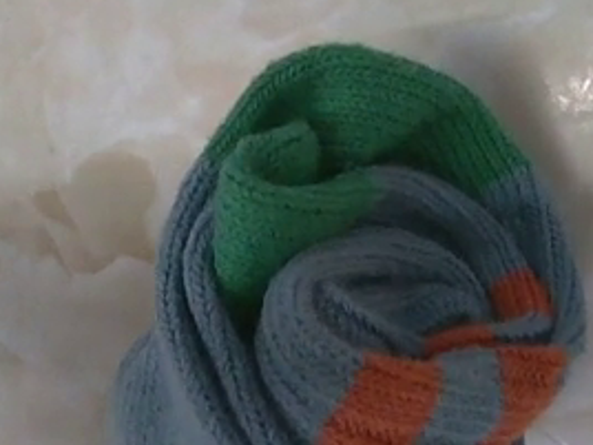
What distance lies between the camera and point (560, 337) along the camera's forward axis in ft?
0.404

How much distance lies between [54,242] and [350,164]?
107 mm

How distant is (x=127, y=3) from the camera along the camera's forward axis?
7.06 inches

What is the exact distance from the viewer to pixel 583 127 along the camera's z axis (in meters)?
0.132

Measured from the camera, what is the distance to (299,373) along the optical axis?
10.3 cm

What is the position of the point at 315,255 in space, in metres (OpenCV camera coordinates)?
(0.002, 0.004, 0.110)

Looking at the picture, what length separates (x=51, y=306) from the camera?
0.698 ft

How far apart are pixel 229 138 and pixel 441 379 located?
4.2cm

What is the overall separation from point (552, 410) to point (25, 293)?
132 mm

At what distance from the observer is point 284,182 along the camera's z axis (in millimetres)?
113

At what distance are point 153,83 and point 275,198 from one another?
0.263ft

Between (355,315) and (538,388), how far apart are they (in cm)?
2.6

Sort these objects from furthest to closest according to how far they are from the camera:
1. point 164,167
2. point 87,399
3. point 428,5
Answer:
point 87,399 → point 164,167 → point 428,5

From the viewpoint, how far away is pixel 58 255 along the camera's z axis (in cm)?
20.8

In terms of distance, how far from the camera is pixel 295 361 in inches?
4.08

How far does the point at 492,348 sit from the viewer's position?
111mm

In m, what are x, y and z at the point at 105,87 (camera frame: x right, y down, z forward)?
(-0.041, -0.029, 0.188)

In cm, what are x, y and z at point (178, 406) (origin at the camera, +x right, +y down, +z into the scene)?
(-1.5, 2.3, 11.2)

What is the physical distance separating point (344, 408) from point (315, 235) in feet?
0.073

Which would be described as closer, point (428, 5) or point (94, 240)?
point (428, 5)

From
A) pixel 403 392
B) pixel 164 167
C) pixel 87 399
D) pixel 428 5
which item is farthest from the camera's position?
pixel 87 399

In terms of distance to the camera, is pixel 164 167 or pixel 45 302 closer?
pixel 164 167
